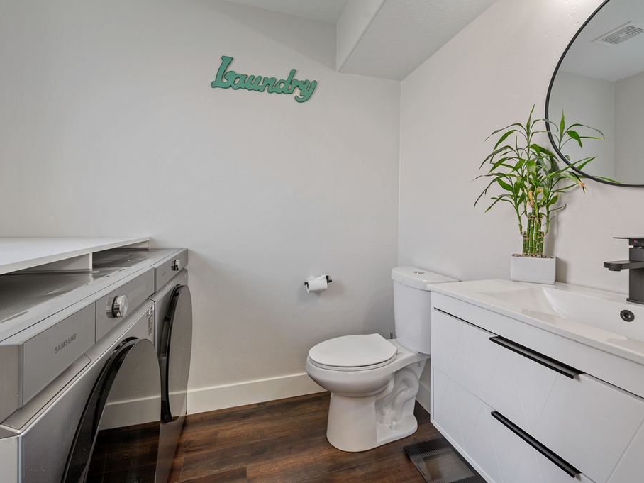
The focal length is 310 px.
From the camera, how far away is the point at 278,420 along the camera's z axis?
5.83 ft

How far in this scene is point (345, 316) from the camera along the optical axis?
210 cm

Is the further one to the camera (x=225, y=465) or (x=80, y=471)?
(x=225, y=465)

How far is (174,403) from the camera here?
4.64ft

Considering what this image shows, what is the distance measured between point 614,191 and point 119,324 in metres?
1.50

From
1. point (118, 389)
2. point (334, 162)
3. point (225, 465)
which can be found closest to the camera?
point (118, 389)

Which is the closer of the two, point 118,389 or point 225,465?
point 118,389

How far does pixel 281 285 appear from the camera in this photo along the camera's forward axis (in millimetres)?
1983

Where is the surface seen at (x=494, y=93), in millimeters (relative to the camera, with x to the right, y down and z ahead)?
(785, -672, 1397)

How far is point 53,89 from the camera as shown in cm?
162

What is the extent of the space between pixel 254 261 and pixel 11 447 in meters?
1.54

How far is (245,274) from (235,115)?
3.11 ft

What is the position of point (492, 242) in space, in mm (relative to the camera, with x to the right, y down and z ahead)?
(784, 7, 1412)

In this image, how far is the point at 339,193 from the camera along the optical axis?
206 cm

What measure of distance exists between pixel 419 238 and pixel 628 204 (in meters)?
1.08

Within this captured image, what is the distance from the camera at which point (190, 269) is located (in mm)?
1832

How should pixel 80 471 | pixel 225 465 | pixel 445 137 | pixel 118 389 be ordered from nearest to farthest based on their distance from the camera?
pixel 80 471 < pixel 118 389 < pixel 225 465 < pixel 445 137

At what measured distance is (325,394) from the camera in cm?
204

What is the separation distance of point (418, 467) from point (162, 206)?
1833 millimetres

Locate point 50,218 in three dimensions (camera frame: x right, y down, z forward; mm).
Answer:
(-1370, -114, 1634)

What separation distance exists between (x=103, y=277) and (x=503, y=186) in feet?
4.46

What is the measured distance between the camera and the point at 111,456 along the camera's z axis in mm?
640

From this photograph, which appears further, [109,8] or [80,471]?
[109,8]
